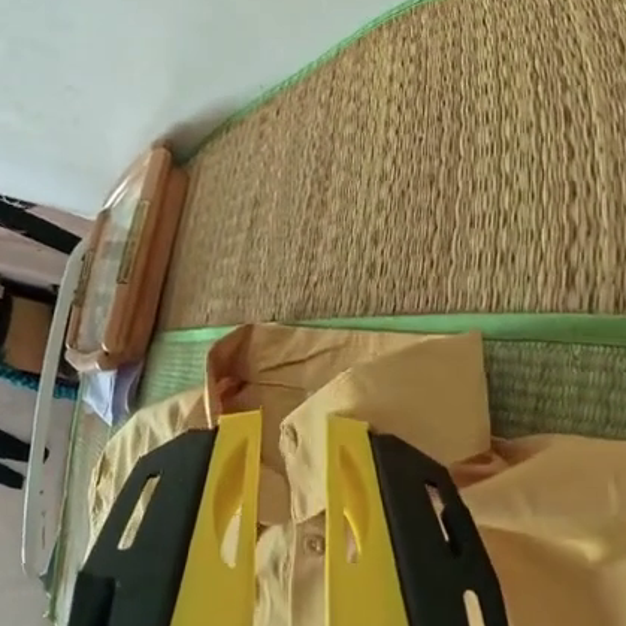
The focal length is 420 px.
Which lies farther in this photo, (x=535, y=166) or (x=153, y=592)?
(x=535, y=166)

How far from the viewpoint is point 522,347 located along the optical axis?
19.8cm

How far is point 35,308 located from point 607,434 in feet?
8.178

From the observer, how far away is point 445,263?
9.82 inches

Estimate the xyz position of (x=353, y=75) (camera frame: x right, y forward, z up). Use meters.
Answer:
(0.038, 0.373, 0.225)

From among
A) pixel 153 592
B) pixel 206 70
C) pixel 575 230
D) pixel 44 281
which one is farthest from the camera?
pixel 44 281

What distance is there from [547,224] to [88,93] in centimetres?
60.1

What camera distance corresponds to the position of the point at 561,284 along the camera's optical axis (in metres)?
0.193

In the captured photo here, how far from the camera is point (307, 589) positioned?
237 mm

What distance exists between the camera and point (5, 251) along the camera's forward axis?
167.1cm

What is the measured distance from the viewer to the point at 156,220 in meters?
0.579

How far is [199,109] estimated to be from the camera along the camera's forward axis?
1.835ft

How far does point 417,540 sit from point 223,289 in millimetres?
401

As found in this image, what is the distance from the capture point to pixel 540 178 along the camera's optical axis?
0.216 m

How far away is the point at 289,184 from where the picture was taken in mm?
405

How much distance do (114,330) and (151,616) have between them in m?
0.541

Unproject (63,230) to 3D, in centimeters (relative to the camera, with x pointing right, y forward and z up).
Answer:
(-66.1, 103.1, 25.4)

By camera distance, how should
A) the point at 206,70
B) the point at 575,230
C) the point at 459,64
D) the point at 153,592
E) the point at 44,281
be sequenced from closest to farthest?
the point at 153,592, the point at 575,230, the point at 459,64, the point at 206,70, the point at 44,281

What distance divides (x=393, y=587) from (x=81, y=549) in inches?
33.92

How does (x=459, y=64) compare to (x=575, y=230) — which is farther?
(x=459, y=64)

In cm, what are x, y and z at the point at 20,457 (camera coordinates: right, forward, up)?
(-202.4, 233.2, -87.9)

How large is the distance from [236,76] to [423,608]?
0.561 m
